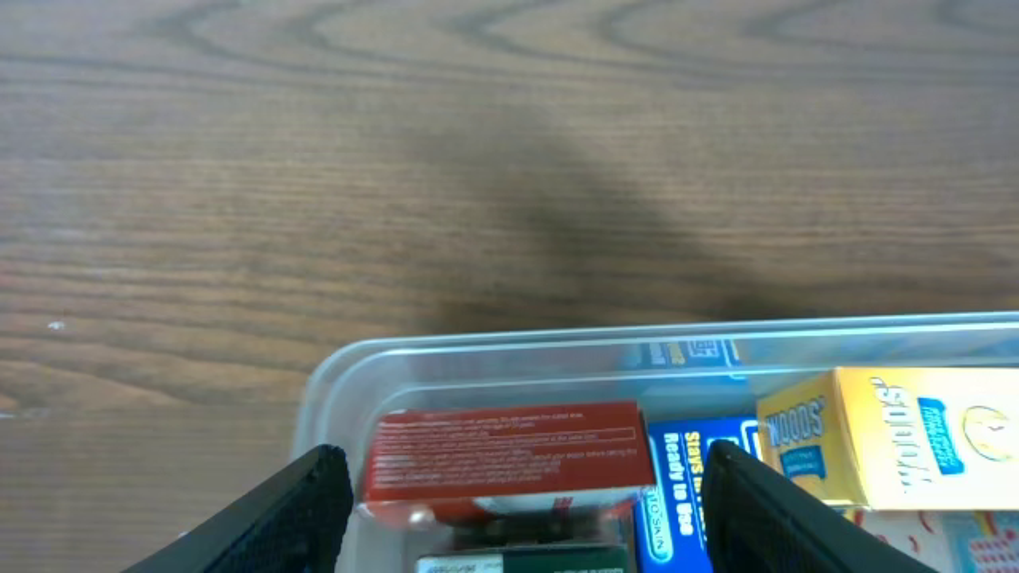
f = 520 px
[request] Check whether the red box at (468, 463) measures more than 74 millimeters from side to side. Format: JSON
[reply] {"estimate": false}
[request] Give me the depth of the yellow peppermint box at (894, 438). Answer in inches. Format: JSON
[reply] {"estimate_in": 5.9}
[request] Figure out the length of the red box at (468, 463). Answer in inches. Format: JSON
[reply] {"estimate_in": 3.3}
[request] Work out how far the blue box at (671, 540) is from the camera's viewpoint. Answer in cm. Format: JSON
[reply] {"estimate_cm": 18.7}
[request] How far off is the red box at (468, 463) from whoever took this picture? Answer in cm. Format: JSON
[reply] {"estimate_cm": 15.4}
